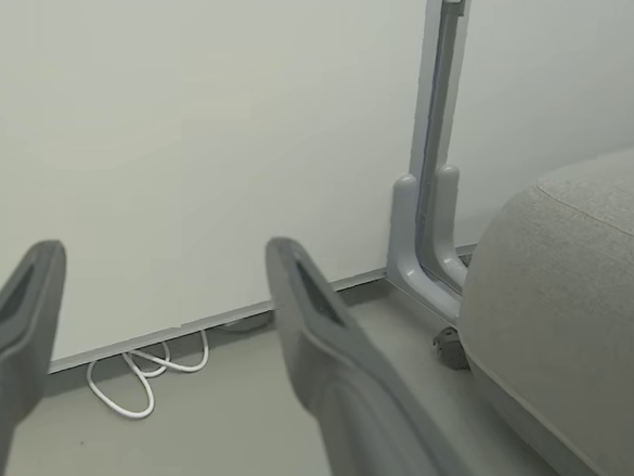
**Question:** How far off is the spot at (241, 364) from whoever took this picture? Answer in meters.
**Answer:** 0.87 m.

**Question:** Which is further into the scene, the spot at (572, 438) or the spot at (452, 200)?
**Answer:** The spot at (452, 200).

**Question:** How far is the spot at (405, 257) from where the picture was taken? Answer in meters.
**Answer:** 0.98 m.

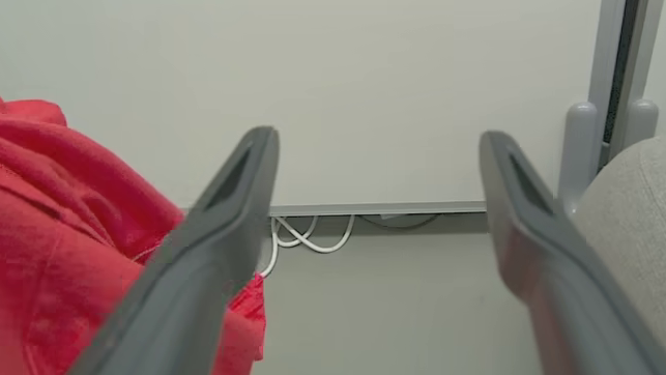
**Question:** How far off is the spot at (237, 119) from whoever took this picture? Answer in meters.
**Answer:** 0.75 m.

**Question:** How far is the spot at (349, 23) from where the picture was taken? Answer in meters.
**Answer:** 0.64 m.

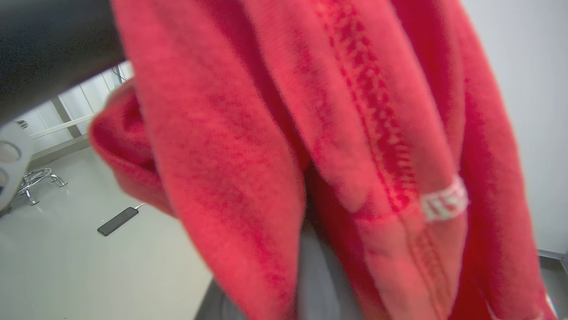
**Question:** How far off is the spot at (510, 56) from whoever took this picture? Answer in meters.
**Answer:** 0.37 m.

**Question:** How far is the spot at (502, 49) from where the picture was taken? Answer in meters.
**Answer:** 0.38 m.

